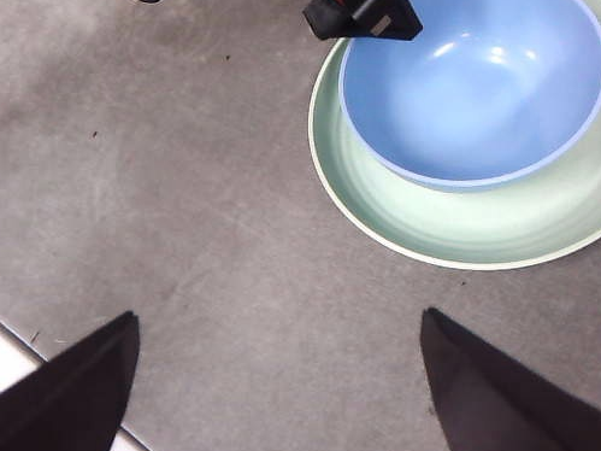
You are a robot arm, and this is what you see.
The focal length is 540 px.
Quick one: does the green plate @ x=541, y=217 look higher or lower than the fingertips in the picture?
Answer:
higher
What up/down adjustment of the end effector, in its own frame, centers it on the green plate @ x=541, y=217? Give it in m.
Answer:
0.05 m down
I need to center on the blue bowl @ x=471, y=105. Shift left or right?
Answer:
right
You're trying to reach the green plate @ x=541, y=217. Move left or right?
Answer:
right
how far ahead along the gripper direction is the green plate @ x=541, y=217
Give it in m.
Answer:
approx. 0.18 m
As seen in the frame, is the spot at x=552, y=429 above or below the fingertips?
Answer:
below
